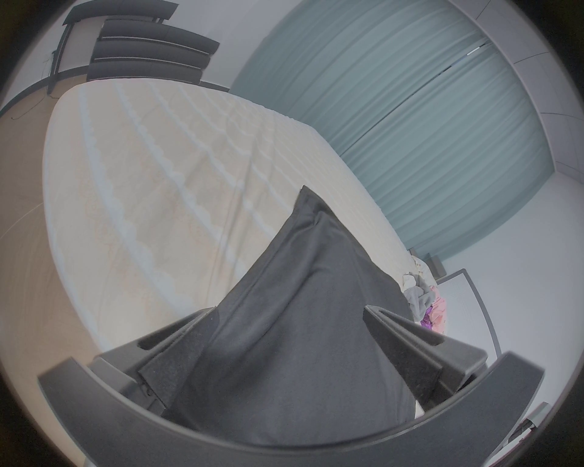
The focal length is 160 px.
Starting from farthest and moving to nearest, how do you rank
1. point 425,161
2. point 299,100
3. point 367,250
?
point 299,100
point 425,161
point 367,250

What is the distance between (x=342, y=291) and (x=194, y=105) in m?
0.492

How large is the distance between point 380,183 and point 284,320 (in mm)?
1638

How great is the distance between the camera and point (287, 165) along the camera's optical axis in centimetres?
39.2

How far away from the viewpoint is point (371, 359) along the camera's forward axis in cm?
22.2

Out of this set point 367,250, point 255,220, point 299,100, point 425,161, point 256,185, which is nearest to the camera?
point 255,220

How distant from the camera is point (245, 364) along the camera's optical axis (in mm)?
114

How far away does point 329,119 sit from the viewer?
134.0 centimetres

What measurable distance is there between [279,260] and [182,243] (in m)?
0.120

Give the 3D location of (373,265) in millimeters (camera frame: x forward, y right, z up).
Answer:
(405, 230, -89)

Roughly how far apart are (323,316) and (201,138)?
0.345 meters

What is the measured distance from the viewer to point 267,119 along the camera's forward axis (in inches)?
20.18

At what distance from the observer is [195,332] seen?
6.6 centimetres

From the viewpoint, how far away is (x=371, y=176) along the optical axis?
141.2 cm

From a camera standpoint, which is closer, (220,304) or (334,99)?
(220,304)

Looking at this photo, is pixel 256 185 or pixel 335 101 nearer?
pixel 256 185

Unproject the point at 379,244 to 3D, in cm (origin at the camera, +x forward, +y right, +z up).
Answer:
(59.7, 36.3, -4.7)

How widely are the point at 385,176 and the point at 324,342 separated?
1.621 m

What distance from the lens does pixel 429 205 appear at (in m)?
1.277

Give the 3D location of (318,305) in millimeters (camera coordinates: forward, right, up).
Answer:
(211, 39, -103)

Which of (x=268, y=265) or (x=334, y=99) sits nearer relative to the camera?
(x=268, y=265)

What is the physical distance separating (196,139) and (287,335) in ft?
1.033

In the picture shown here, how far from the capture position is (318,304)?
8.37 inches
